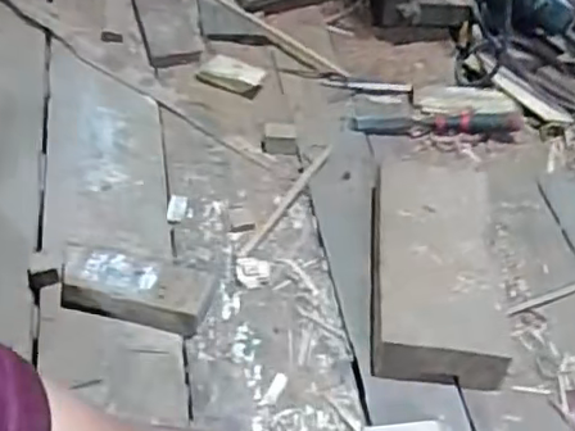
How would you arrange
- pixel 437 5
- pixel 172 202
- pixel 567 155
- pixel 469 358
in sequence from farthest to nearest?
pixel 437 5 > pixel 567 155 > pixel 172 202 > pixel 469 358

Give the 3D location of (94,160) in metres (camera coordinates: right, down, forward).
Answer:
(-0.253, -0.072, 0.996)

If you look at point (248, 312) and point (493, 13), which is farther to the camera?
point (493, 13)

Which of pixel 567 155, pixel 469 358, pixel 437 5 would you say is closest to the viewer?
pixel 469 358

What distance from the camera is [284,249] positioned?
90.7 centimetres

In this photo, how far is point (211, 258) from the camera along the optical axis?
886mm

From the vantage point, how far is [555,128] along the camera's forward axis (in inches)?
41.65

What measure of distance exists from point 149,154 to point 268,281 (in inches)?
10.00

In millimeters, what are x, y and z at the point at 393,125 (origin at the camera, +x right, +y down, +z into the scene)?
(149, -128, 1056)

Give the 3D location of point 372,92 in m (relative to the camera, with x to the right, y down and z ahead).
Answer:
(0.126, -0.181, 1.104)

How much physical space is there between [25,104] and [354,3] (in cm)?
53.1

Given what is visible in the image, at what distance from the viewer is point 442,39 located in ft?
3.99

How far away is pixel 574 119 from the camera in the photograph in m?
1.06

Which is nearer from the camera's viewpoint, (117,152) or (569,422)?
(569,422)

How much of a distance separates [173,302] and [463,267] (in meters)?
0.32

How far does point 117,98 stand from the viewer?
1.07 metres

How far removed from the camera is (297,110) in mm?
1046

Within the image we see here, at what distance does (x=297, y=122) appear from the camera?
103.4cm

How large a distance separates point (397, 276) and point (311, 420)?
0.18 meters

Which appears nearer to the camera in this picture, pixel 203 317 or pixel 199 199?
pixel 203 317

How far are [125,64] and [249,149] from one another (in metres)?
0.27

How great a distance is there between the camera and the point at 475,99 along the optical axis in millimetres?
1084

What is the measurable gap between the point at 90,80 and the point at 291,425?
0.61 m
